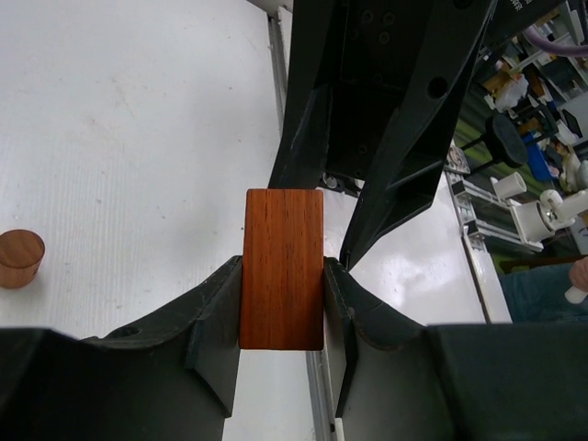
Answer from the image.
Which side of the small wooden cylinder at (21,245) is the wood block at (282,248) on in the image, left or right? Answer: Right
Considering the gripper fingers open to 0.013 m, is the wood block at (282,248) too wide to fit between them? (Y/N) Answer: Y
Okay, so there's the wood block at (282,248). Is the small wooden cylinder farther from the camera than that, or closer? Answer: Farther
